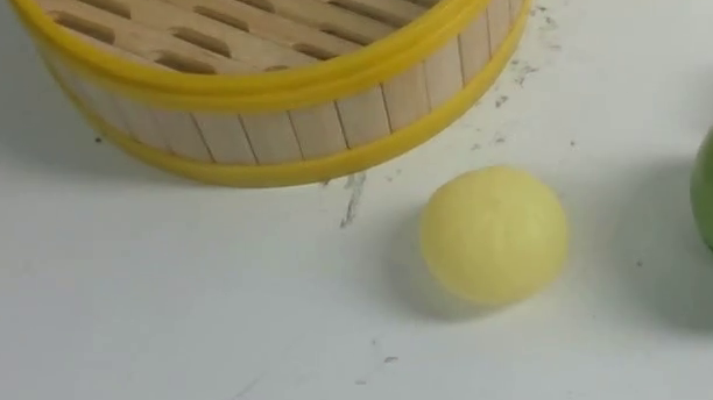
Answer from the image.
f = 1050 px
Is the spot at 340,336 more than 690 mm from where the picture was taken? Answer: No.
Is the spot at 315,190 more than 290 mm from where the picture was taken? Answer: Yes.
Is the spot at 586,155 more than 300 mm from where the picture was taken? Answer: Yes.
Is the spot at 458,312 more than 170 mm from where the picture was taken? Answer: Yes.
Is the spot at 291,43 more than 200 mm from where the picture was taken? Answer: Yes.
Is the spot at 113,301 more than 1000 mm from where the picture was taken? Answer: No.
